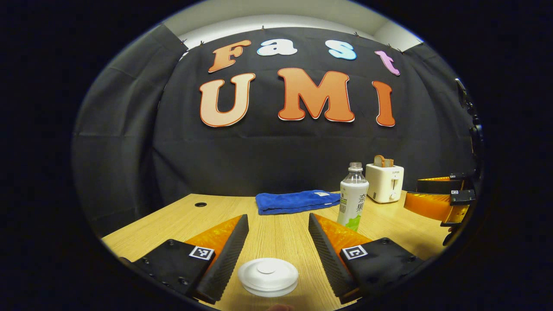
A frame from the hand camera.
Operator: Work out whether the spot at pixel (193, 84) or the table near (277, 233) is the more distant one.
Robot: the spot at pixel (193, 84)
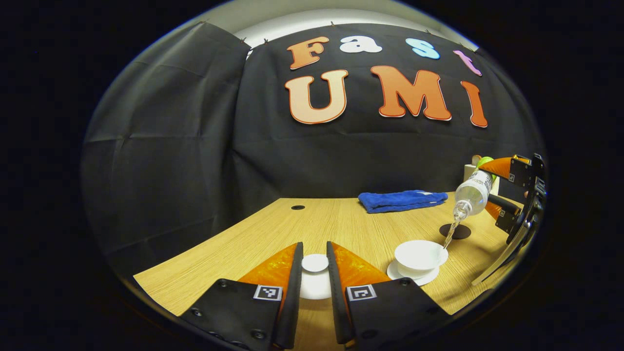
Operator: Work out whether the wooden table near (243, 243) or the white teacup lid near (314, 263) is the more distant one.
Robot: the wooden table
